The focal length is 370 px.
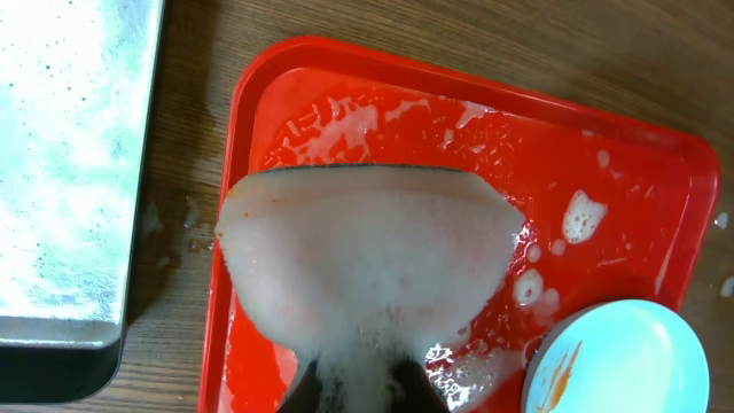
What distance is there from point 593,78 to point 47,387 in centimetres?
40.4

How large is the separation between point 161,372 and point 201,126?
0.16 meters

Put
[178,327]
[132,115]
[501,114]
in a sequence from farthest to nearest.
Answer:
[501,114] → [178,327] → [132,115]

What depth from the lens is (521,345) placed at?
0.32 meters

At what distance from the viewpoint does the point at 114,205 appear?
0.21 m

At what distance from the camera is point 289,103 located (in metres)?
0.23

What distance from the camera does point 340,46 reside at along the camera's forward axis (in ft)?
0.71

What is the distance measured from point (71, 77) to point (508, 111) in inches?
10.49

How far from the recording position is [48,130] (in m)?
0.19

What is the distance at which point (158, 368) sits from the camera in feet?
0.79

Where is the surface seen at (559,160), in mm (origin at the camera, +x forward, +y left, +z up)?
(289, -149, 37)

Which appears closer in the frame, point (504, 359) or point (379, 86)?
point (379, 86)

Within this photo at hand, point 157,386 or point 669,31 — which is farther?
point 669,31

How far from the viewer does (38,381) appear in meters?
0.19

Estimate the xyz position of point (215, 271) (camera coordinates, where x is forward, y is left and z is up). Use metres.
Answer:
(0.222, 0.092, -0.038)

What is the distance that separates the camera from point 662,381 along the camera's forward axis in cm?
35.6

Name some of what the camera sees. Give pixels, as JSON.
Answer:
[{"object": "sudsy sponge", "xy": [367, 264]}]

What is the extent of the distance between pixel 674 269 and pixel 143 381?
17.66 inches
